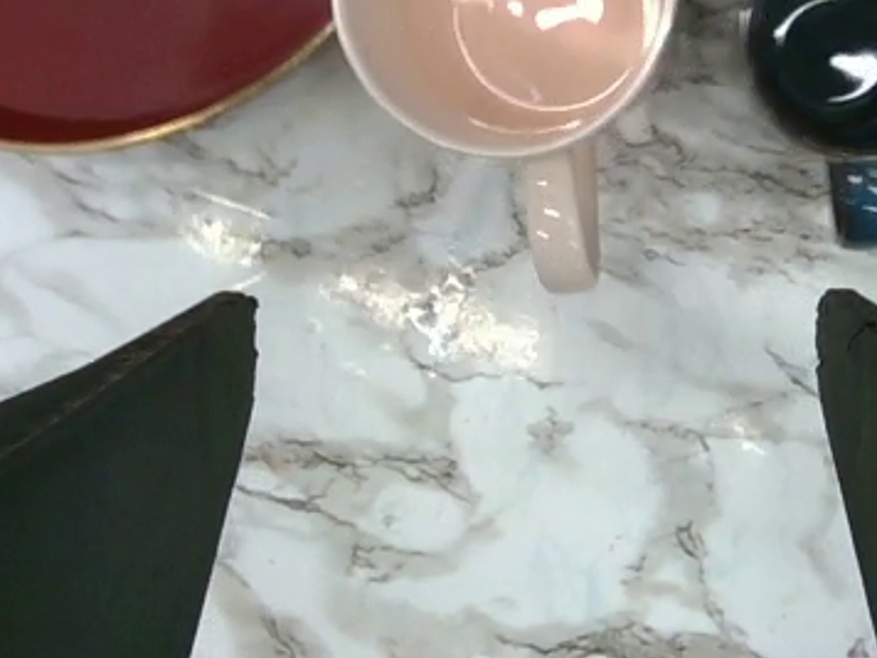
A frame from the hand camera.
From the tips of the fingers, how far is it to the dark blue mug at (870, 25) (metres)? The fingertips are 0.198 meters from the dark blue mug at (870, 25).
